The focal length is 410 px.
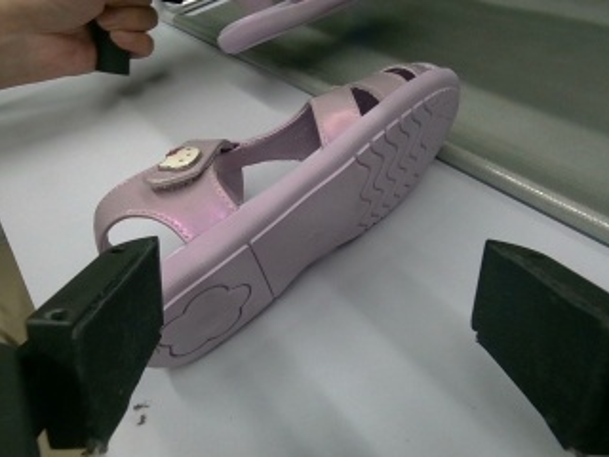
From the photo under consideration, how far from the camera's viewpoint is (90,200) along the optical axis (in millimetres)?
245

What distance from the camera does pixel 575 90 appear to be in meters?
0.261

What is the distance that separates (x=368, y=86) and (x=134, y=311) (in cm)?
12.7

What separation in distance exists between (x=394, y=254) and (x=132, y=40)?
0.801 ft

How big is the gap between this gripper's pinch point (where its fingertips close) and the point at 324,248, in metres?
0.065

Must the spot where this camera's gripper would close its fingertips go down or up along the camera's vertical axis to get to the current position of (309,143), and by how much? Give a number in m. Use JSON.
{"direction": "up", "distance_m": 0.049}

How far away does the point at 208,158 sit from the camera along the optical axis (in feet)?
0.513

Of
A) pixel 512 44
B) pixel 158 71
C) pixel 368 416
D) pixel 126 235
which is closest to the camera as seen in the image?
pixel 368 416

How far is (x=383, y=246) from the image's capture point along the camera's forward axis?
199 mm

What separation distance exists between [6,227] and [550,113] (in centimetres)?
32.9

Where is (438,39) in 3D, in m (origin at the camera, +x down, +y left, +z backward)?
(-0.146, -0.103, -0.325)

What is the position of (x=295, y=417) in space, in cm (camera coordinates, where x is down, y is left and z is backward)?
(6.9, 0.3, -15.0)

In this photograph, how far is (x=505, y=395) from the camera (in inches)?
5.89

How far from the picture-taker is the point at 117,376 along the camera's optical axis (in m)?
0.073

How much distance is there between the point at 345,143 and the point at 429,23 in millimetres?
253

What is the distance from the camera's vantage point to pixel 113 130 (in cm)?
29.4

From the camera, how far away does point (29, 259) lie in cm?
21.7

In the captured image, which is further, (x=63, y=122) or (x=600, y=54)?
(x=63, y=122)

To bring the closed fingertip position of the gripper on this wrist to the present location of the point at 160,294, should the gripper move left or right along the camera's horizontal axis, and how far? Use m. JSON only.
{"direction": "left", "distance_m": 0.035}

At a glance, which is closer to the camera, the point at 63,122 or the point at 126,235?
the point at 126,235

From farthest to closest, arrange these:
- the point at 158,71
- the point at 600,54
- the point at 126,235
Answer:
1. the point at 158,71
2. the point at 600,54
3. the point at 126,235

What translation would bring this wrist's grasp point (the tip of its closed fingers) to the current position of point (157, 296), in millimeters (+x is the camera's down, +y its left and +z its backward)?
(7, 35, 21)

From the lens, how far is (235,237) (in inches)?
5.38

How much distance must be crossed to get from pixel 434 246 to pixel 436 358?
5.5cm

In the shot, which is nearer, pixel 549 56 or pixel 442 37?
pixel 549 56

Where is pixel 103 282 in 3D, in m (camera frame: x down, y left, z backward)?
(0.010, 0.037, -0.073)

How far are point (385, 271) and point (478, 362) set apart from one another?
52 millimetres
